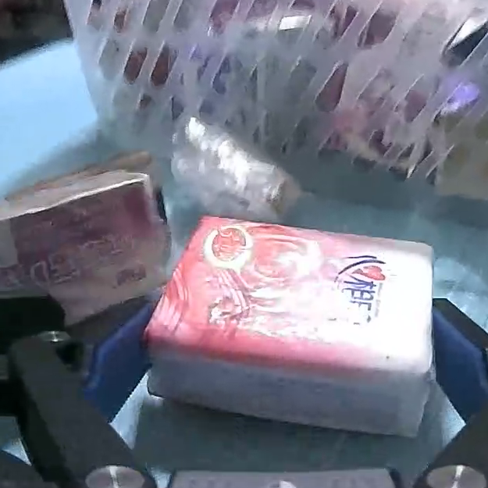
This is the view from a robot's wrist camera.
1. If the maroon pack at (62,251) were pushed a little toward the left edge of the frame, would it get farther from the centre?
Yes.
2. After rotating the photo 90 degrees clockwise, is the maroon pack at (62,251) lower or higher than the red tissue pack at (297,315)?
Higher.
